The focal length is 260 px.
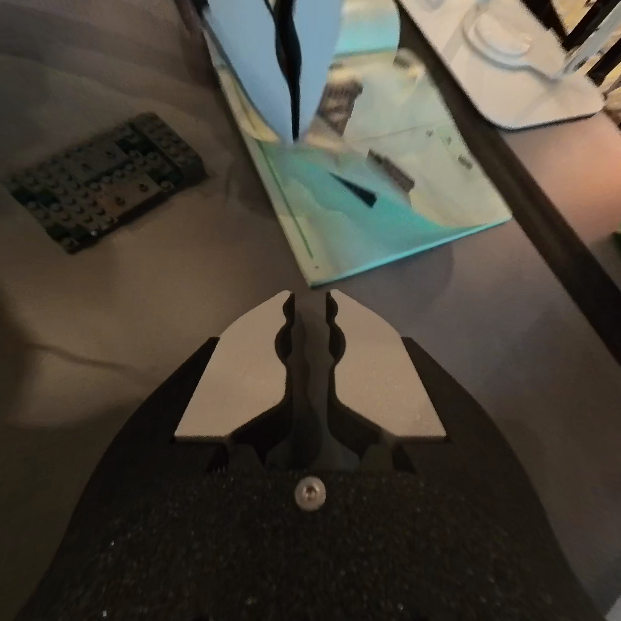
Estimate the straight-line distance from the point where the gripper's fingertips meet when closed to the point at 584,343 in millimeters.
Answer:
197

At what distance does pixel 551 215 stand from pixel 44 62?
409 millimetres

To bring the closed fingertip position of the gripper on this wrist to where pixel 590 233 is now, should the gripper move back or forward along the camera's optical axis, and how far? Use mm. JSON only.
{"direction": "forward", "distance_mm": 73}

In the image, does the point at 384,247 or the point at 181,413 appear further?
the point at 384,247

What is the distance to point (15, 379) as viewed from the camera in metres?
0.13

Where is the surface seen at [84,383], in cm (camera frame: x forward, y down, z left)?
(13.1, 3.6, 11.4)

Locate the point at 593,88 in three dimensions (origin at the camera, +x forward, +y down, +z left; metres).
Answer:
(0.282, -0.240, -0.306)

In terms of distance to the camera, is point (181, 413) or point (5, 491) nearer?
point (181, 413)

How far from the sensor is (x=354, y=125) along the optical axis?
21.1 centimetres

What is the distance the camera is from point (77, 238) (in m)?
0.15

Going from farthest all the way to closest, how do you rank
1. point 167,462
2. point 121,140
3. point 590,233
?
point 590,233, point 121,140, point 167,462

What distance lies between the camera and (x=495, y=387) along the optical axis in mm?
162

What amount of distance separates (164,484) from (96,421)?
0.10m

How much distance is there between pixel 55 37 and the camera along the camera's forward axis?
0.20 meters

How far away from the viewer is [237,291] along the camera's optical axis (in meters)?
0.16

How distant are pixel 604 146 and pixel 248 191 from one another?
0.35 m

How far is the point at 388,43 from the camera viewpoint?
0.802ft

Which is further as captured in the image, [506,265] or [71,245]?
[506,265]

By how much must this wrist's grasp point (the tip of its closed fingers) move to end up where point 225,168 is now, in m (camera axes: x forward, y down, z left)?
(0.040, -0.091, 0.060)

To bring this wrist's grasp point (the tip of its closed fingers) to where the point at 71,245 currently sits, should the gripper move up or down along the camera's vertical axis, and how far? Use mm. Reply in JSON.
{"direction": "up", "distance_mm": 28}

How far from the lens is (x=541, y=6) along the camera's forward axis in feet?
4.73

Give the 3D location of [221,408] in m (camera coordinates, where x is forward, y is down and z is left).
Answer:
(0.070, 0.026, 0.024)

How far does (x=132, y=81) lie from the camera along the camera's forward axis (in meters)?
0.20

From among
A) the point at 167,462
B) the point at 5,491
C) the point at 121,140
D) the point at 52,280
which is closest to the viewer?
the point at 167,462

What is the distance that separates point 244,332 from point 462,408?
73mm

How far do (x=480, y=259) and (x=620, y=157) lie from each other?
225 millimetres

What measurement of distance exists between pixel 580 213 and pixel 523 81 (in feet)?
0.52
